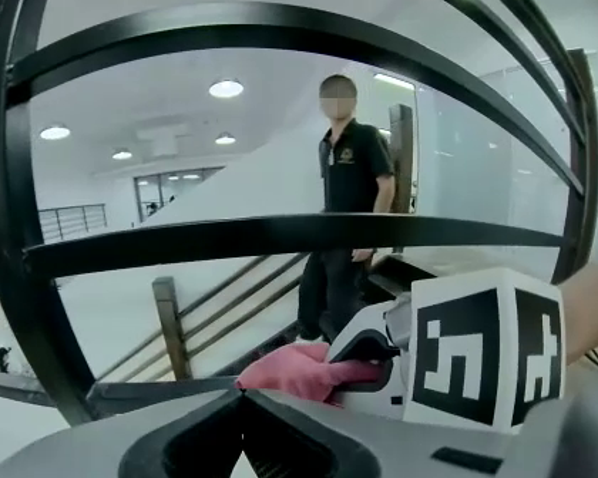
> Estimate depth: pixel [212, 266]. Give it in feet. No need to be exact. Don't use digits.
six feet
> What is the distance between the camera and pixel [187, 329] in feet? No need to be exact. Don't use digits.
six feet
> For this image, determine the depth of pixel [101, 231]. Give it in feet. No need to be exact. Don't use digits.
twenty-one feet
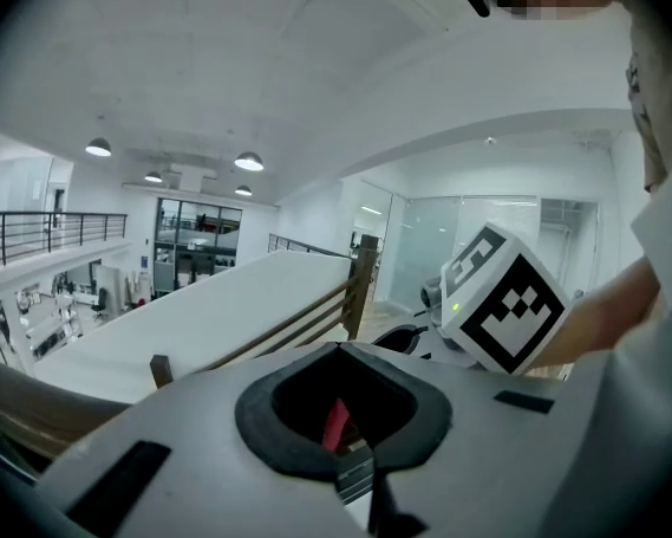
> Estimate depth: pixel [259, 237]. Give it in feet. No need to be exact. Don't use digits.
twenty-six feet
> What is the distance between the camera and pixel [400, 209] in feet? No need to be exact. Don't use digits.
fourteen feet
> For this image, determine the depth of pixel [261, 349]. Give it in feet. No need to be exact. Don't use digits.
six feet
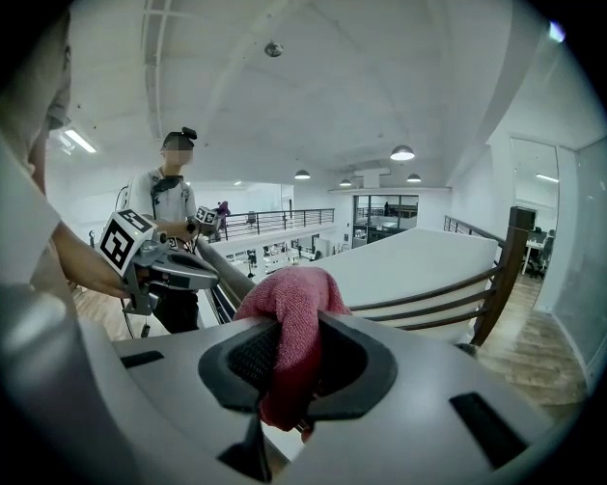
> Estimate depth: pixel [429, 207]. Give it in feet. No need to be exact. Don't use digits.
twenty feet
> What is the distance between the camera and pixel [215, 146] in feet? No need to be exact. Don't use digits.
thirteen feet
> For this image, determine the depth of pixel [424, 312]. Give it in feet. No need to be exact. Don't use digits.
four feet
